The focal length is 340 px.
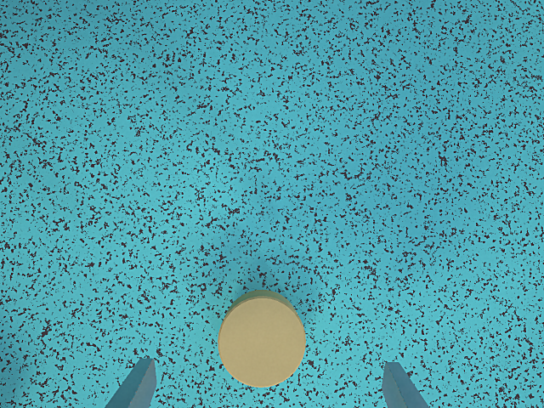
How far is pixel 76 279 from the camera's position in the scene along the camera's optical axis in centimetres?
18.0

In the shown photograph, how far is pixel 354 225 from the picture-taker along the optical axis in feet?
0.619

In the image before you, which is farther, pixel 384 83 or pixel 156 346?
pixel 384 83

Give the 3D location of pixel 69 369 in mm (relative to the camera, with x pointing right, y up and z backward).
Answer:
(-103, -84, -175)

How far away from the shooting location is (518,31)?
206mm

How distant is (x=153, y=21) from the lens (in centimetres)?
19.7

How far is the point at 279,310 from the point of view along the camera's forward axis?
0.523 ft

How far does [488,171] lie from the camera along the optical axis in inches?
7.69

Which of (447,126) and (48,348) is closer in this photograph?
(48,348)

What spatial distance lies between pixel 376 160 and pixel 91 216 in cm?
15.9

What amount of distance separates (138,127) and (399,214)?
0.152 m

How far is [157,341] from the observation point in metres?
0.178

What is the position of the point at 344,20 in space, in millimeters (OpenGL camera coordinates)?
(43, 107, -202)

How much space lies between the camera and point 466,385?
182 millimetres

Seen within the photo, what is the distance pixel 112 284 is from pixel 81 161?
0.068m

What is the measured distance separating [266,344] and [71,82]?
0.572 ft
